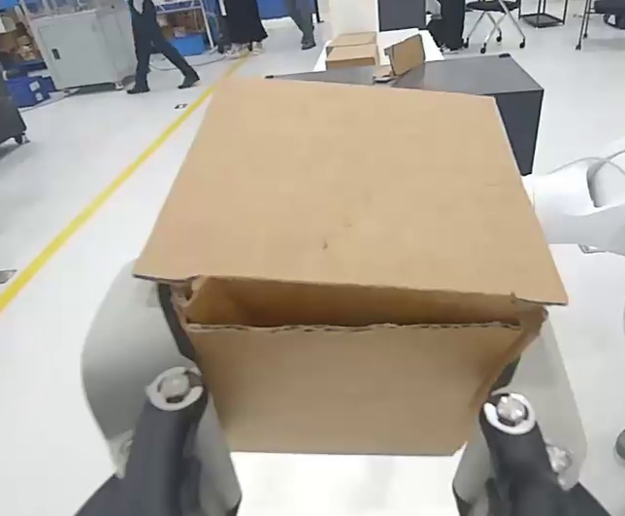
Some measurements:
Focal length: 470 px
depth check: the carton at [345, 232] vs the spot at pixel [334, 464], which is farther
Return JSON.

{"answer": "spot at pixel [334, 464]"}

